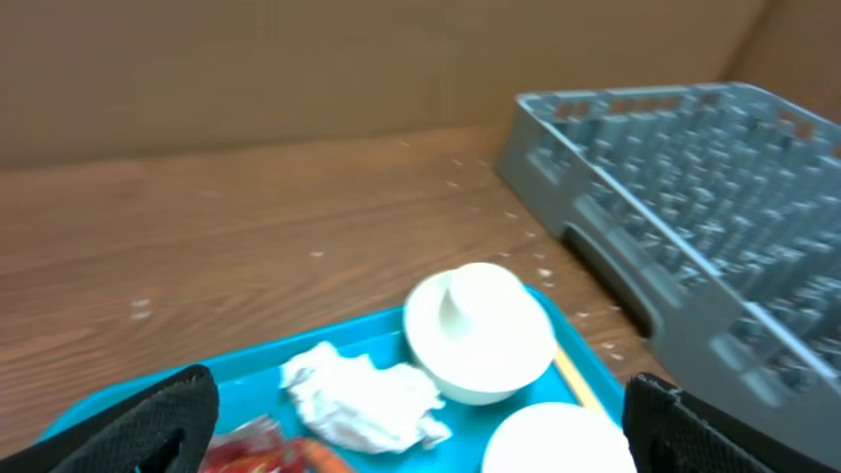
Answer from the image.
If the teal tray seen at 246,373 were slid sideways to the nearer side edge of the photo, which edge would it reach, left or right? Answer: left
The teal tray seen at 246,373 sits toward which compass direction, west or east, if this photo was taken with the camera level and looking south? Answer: east
